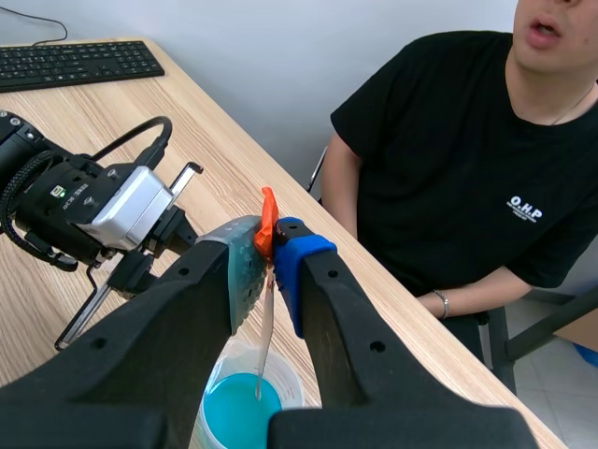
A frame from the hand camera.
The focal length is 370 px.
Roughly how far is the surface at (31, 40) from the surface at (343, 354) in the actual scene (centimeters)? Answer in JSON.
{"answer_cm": 111.0}
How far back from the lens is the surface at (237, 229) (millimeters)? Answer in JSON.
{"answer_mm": 114}
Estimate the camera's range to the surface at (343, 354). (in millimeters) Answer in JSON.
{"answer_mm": 67}
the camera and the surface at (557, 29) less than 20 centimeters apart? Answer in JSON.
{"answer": false}
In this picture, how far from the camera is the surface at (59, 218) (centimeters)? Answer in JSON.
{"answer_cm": 24.8}
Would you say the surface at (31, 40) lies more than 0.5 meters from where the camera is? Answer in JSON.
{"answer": true}
